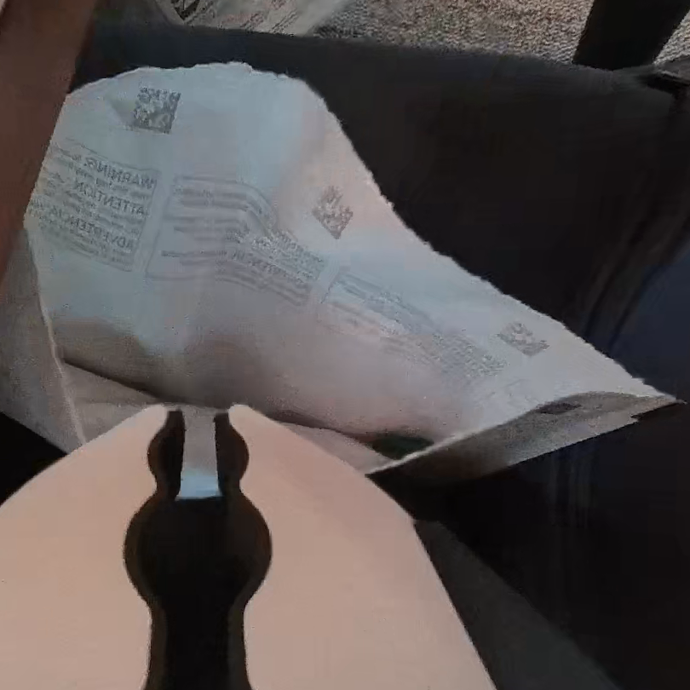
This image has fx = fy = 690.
[request] What's the camera depth reading for the spot at pixel (69, 635)? In cm, please.
[reply] 6.9 cm
[request] How far are the spot at pixel (633, 450) and the spot at pixel (347, 395) from each other? In cm, please.
[reply] 8.0 cm
[request] Find the distance between the spot at pixel (427, 543) and the camera. In cm, please.
[reply] 9.3 cm
[request] How much distance separates the camera from the spot at pixel (347, 395)? In cm, please.
[reply] 19.0 cm
[request] Give the depth of the spot at pixel (633, 450) relative to the camera. In cm, please.
[reply] 20.6 cm
[request] Measure the straight-line distance from the spot at pixel (69, 635) to the spot at pixel (564, 39). In cm, please.
[reply] 122.6 cm
